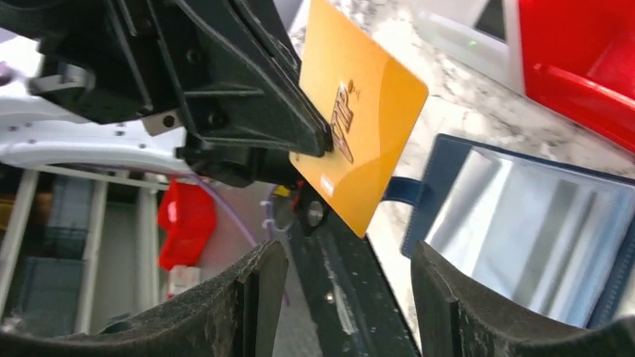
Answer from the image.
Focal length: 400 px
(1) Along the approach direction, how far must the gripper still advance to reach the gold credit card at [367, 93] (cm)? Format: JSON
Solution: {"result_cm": 2.9}
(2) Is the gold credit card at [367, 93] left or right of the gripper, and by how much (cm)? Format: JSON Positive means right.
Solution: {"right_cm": 0.8}
